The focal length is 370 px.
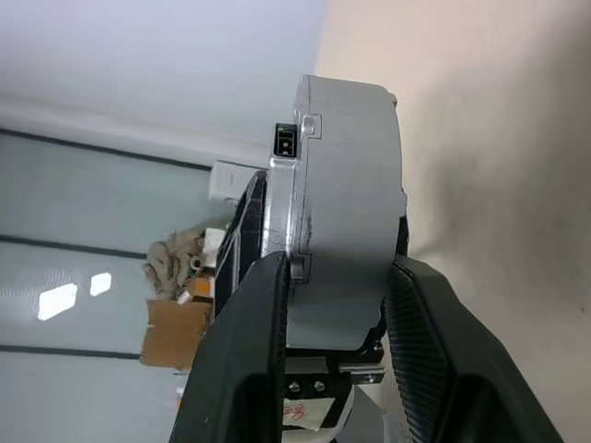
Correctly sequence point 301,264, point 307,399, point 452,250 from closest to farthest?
1. point 301,264
2. point 307,399
3. point 452,250

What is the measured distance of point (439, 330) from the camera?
0.07m

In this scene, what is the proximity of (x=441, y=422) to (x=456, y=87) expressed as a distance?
0.20 m

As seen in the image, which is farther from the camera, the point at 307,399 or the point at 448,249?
the point at 448,249

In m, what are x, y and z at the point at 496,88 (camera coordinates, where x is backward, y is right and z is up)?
(-0.183, 0.101, 0.067)

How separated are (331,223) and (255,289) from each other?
26 mm

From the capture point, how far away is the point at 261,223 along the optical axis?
0.11 metres

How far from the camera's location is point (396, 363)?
3.34 inches

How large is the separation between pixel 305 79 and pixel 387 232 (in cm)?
5.2

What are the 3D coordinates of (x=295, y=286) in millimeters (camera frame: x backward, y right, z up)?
(-93, 0, -17)

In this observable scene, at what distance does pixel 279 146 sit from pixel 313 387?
8.7 centimetres

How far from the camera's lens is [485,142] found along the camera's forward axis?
0.19 m

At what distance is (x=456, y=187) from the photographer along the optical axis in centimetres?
20.5

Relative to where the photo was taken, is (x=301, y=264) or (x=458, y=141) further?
(x=458, y=141)

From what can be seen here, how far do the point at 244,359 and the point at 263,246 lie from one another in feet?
0.14

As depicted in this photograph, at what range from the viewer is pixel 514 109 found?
17.0 cm

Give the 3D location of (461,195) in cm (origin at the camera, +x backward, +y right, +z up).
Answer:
(-20.0, 9.1, 1.4)

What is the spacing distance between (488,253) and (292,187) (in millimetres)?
125

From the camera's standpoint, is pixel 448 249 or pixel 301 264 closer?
pixel 301 264

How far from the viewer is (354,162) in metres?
0.09

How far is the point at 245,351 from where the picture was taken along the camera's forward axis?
6.1 centimetres

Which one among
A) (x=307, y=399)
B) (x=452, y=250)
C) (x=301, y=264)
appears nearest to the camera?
(x=301, y=264)

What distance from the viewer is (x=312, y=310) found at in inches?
3.88
